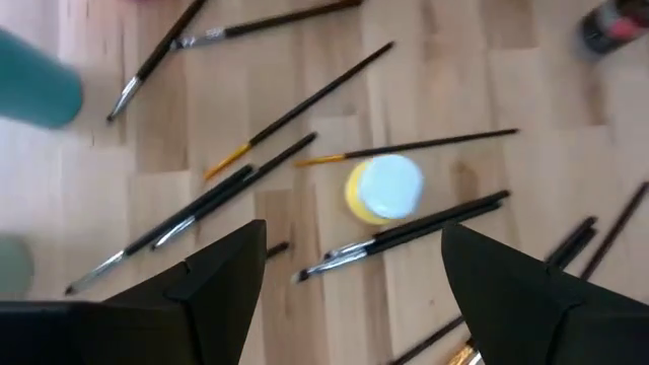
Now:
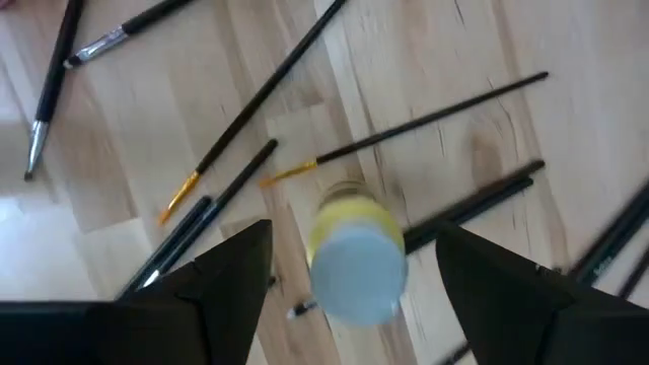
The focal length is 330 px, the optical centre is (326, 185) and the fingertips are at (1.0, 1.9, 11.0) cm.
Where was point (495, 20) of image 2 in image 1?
[486, 88]
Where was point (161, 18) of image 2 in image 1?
[252, 32]
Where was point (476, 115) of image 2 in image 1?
[464, 148]
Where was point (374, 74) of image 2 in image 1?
[397, 103]
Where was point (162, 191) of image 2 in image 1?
[215, 153]
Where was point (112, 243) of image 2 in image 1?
[158, 188]
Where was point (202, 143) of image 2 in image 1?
[258, 123]
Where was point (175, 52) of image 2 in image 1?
[256, 57]
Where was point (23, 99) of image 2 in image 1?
[128, 62]
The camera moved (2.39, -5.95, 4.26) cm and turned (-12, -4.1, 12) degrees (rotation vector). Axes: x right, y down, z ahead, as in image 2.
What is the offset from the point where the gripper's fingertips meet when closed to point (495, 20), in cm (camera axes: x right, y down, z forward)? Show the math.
Same point in image 1: (486, 88)
Lens distortion: small
With the camera's turn undone = (486, 88) rotated by (12, 4.1, -12) degrees = (500, -39)
Parallax in y = -39 - 20 = -59 px
Pixels from centre = -39 - 185 = -224 px
Depth = (focal length * move down - pixels from centre * move ahead) / parallax = (330 * (-5.95) - (-224) * 4.26) / (-59) = (-1963.5 - (-954.24)) / (-59) = -1009.26 / (-59) = 17.1 cm
Right of the camera: about 8.9 cm
Down from the camera: about -8.6 cm
Offset = (right, down, depth) - fingertips = (8.9, -8.6, 17.1) - (1.0, 1.9, 11.0) = (7.9, -10.5, 6.1) cm
If I closed now, would that point be between the fingertips? no
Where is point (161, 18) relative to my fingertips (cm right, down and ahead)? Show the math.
Same point in image 1: (252, 32)
Lens distortion: small
With the camera's turn undone = (252, 32) rotated by (12, 4.1, -12) degrees = (228, -39)
Parallax in x = 228 - 161 = 67 px
Pixels from centre = 228 - 326 = -98 px
Depth = (focal length * move right - pixels from centre * move ahead) / parallax = (330 * 2.39 - (-98) * 4.26) / 67 = (788.7 - (-417.48)) / 67 = 1206.18 / 67 = 18.0 cm
Right of the camera: about -9.1 cm
Down from the camera: about -9.2 cm
Offset = (right, down, depth) - fingertips = (-9.1, -9.2, 18.0) - (1.0, 1.9, 11.0) = (-10.1, -11.1, 7.0) cm
If I closed now, would that point be between the fingertips? no
